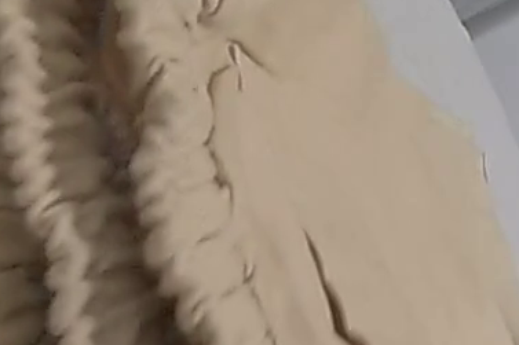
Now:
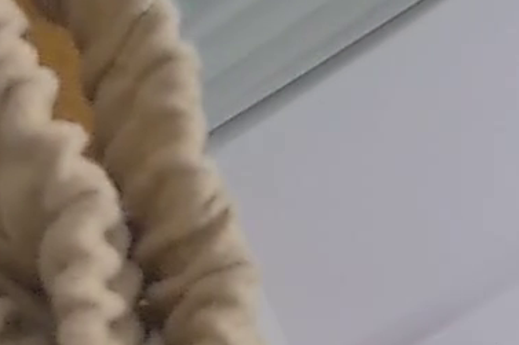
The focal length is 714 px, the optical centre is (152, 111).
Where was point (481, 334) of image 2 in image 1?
out of view
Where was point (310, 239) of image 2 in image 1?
out of view
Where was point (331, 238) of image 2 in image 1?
out of view
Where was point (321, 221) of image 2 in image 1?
out of view
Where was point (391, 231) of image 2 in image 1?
out of view
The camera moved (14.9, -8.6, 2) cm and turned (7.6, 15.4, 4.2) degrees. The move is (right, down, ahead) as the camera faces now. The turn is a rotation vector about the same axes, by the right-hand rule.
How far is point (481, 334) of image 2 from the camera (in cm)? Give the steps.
In image 1: out of view, so can't triangulate
Depth ≈ 230.2 cm
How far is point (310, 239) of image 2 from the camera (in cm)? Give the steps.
In image 1: out of view, so can't triangulate
Depth ≈ 219.7 cm
